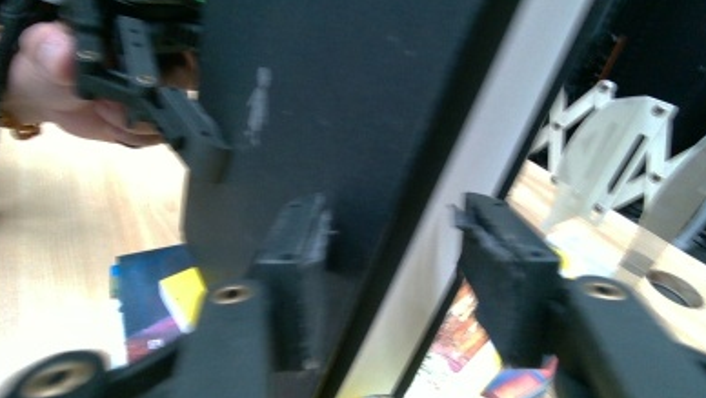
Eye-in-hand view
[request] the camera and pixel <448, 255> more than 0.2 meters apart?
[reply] No.
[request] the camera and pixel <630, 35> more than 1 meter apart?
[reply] Yes.
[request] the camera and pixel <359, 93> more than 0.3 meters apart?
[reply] No.
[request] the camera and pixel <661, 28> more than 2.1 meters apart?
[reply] No.
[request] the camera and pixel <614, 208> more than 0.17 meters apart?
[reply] Yes.
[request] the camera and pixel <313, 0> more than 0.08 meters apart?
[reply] Yes.
